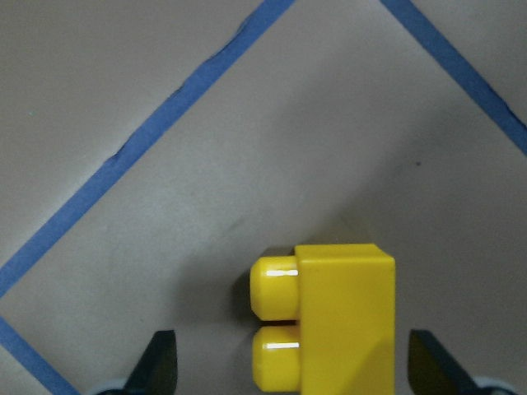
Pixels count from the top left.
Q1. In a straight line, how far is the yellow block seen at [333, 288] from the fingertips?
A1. Around 3cm to the yellow block seen at [333, 288].

